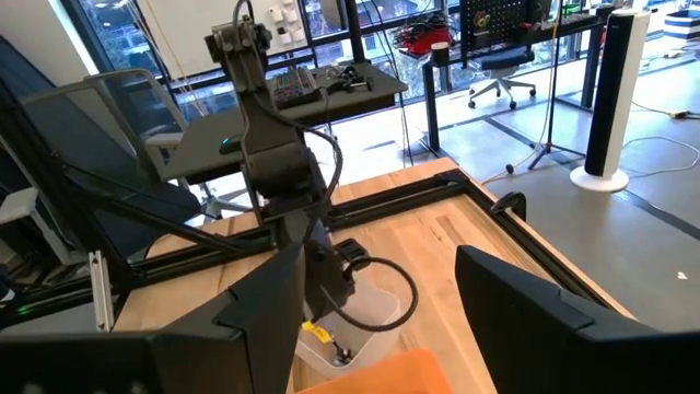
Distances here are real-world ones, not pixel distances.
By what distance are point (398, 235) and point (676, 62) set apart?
176.87 inches

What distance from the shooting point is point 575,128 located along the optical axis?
2.805 metres

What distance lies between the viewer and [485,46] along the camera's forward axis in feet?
7.153

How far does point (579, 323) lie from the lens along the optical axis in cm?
6.2

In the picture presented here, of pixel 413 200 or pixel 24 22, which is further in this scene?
pixel 24 22

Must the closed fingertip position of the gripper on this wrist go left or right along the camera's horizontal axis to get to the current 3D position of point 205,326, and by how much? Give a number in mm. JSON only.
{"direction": "left", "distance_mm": 36}

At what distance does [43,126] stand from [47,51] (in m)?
1.641

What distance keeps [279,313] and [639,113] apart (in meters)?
3.644

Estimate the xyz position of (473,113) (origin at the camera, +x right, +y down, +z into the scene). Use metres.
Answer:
(1.144, -0.819, 3.479)

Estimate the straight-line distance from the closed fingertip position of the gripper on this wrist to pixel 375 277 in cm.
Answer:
51.7

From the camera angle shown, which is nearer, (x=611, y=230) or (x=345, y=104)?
(x=345, y=104)

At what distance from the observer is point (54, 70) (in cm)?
270.5

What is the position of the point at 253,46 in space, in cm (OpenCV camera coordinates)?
(-12.5, -18.2, 42.7)

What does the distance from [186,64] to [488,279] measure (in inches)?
125.97

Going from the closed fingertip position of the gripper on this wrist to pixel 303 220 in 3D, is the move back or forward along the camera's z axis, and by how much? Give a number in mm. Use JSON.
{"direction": "forward", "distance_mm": 260}

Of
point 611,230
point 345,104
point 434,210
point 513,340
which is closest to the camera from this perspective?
point 513,340

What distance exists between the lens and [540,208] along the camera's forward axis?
2056 mm

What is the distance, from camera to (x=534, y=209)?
2.057 meters

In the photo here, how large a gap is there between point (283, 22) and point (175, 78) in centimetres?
97.2

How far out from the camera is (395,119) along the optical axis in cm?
356.3

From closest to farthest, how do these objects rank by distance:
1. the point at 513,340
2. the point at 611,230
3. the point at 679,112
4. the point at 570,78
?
the point at 513,340, the point at 611,230, the point at 679,112, the point at 570,78

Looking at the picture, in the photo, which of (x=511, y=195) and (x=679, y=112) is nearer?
(x=511, y=195)

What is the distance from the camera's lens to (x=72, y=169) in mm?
600

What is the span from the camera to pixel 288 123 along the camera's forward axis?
1.299 ft

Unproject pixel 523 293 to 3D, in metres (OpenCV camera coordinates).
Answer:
(0.035, 0.020, 0.073)

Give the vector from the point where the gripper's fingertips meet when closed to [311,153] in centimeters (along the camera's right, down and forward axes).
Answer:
(-6.2, -6.7, 29.5)

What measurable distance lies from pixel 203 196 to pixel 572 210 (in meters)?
2.250
